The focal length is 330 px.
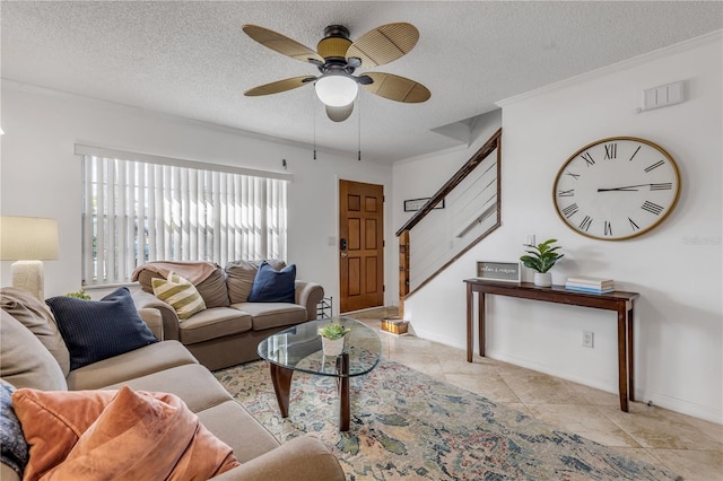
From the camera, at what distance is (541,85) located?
274 cm

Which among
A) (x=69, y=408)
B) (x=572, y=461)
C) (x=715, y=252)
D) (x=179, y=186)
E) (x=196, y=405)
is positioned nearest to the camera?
(x=69, y=408)

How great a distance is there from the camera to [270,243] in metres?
4.21

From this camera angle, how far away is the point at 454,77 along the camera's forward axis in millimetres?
2596

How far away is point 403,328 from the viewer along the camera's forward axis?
12.8 ft

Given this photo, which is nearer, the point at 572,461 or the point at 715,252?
the point at 572,461

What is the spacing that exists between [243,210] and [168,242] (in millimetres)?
886

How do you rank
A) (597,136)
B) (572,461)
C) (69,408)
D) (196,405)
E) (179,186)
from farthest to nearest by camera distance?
(179,186) > (597,136) > (572,461) > (196,405) > (69,408)

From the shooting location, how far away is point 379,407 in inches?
87.4

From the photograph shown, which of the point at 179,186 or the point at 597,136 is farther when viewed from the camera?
the point at 179,186

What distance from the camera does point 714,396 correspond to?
207cm

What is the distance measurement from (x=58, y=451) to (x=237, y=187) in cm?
342

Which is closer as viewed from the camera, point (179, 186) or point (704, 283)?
point (704, 283)

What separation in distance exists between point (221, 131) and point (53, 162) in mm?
1500

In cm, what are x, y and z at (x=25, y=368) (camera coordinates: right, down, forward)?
(-117, 45, 116)

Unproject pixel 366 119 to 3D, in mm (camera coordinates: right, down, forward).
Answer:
(53, -1270, 3473)

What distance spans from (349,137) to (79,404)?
3681 mm

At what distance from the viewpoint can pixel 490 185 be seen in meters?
4.06

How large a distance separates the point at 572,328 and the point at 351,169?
343cm

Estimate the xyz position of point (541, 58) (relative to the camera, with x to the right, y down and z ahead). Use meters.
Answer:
(1.26, -1.28, 2.32)

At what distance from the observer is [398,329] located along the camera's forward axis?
3891mm

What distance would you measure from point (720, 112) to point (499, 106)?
1.48 meters

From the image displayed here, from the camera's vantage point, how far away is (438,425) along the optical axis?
6.60 ft
